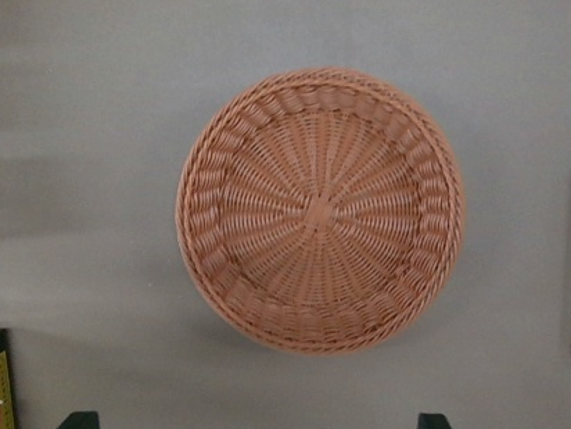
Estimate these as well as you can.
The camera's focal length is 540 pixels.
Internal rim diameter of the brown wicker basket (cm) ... 27.4
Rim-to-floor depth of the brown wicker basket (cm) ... 4.7
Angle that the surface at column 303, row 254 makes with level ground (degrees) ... 0
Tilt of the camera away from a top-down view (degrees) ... 7
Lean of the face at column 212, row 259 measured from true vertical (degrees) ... 33
